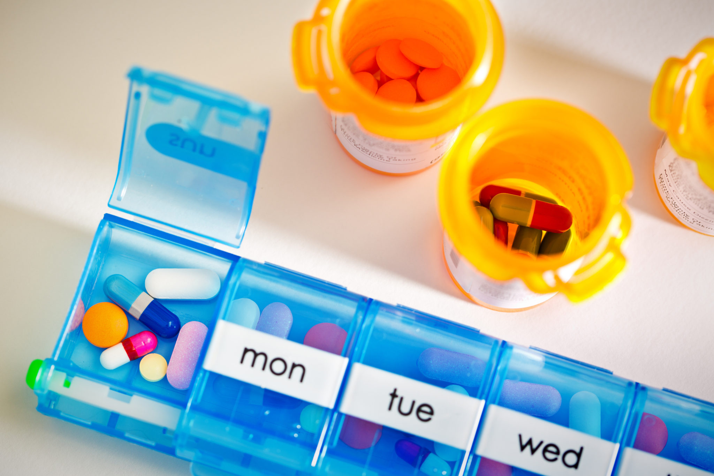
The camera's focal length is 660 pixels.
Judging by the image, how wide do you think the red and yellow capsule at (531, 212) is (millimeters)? Roughly 7 mm.
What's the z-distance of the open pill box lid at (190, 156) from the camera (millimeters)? 160 mm.
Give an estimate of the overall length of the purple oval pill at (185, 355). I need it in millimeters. I'd say 17 mm.
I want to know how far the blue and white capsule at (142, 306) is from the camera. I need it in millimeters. That's 158 mm.
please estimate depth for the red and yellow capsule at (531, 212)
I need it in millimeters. 159 mm or so.
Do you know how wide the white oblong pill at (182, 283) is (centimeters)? Best guess: 0.7 cm.
